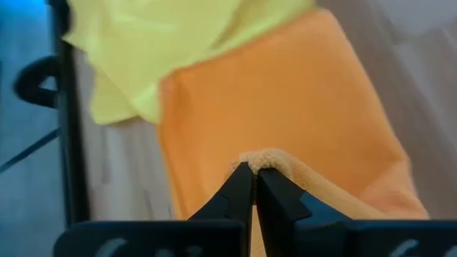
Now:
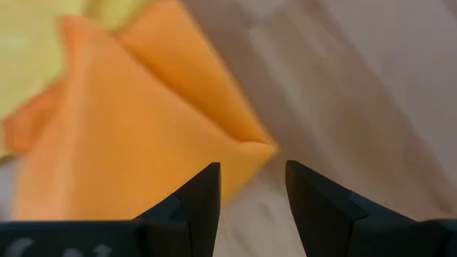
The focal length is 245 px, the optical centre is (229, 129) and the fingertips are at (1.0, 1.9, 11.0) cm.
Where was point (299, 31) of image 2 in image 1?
[450, 51]
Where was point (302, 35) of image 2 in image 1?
[454, 56]
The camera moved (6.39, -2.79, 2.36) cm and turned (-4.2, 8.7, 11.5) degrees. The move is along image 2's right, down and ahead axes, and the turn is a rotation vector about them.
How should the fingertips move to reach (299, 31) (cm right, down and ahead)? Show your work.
Same point in image 1: (450, 51)
Lens distortion: small
With the camera's turn undone = (450, 51) rotated by (4.2, -8.7, -11.5) degrees = (377, 4)
Parallax in x = 377 - 299 = 78 px
Pixels from centre = 377 - 229 = 148 px
Depth = (focal length * move right - pixels from centre * move ahead) / parallax = (245 * 6.39 - 148 * 2.36) / 78 = (1565.55 - 349.28) / 78 = 1216.27 / 78 = 15.6 cm
Right of the camera = (x - centre x) * depth / focal length = (299 - 229) * 15.6 / 245 = 4.5 cm
Down from the camera = (y - centre y) * depth / focal length = (31 - 129) * 15.6 / 245 = -6.2 cm
Offset = (right, down, depth) - fingertips = (4.5, -6.2, 15.6) - (1.0, 1.9, 11.0) = (3.5, -8.1, 4.6) cm
Between the fingers? no
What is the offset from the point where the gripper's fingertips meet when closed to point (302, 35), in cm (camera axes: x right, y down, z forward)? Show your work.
Same point in image 1: (454, 56)
Lens distortion: small
With the camera's turn undone = (454, 56) rotated by (4.2, -8.7, -11.5) degrees = (380, 9)
Parallax in x = 380 - 302 = 78 px
Pixels from centre = 380 - 229 = 151 px
Depth = (focal length * move right - pixels from centre * move ahead) / parallax = (245 * 6.39 - 151 * 2.36) / 78 = (1565.55 - 356.36) / 78 = 1209.19 / 78 = 15.5 cm
Right of the camera = (x - centre x) * depth / focal length = (302 - 229) * 15.5 / 245 = 4.6 cm
Down from the camera = (y - centre y) * depth / focal length = (35 - 129) * 15.5 / 245 = -5.9 cm
Offset = (right, down, depth) - fingertips = (4.6, -5.9, 15.5) - (1.0, 1.9, 11.0) = (3.6, -7.8, 4.5) cm
Between the fingers? no
